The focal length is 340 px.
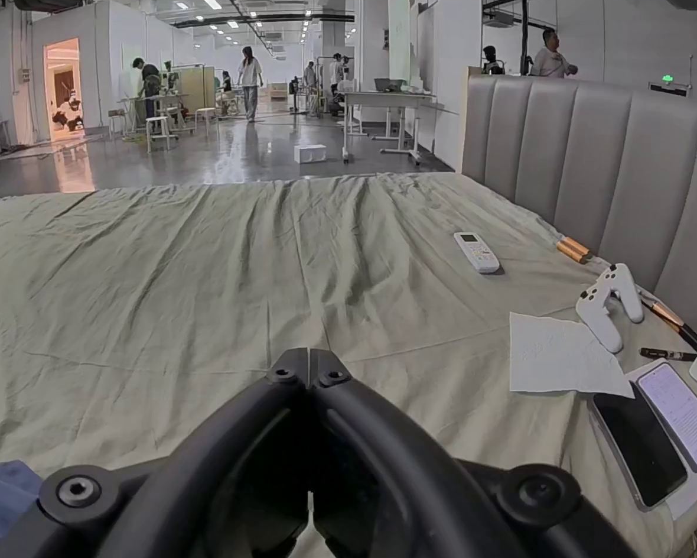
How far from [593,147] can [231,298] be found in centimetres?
75.0

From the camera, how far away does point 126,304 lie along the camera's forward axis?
0.43 m

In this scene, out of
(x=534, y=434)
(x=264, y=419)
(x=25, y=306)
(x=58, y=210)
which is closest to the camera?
(x=264, y=419)

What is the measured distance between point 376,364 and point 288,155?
3574 millimetres

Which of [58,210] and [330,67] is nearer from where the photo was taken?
[58,210]

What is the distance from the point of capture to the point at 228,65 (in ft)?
19.43

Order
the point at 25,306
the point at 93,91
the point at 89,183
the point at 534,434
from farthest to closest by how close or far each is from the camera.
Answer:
the point at 93,91, the point at 89,183, the point at 25,306, the point at 534,434

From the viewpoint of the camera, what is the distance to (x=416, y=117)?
3.62 metres

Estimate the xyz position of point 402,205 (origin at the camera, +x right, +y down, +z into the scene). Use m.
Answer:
(0.140, -0.184, 0.837)

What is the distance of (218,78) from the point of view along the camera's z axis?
571.0 cm

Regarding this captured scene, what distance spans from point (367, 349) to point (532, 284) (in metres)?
0.32

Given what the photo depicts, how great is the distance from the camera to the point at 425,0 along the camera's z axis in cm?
319.9

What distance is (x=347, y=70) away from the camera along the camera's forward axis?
20.159 feet

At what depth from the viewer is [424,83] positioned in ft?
11.02

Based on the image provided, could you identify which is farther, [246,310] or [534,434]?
[246,310]

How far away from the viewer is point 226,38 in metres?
5.59

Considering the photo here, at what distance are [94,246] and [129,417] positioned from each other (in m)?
0.46

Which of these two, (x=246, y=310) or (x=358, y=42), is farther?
(x=358, y=42)

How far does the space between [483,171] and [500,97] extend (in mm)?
236

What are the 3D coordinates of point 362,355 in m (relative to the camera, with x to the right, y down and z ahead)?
(0.018, 0.093, 0.402)

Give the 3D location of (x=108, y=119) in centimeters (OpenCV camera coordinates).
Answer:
(-487.7, -304.5, 505.9)

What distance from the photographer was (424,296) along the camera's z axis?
1.660 feet

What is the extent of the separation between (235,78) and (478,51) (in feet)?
18.66
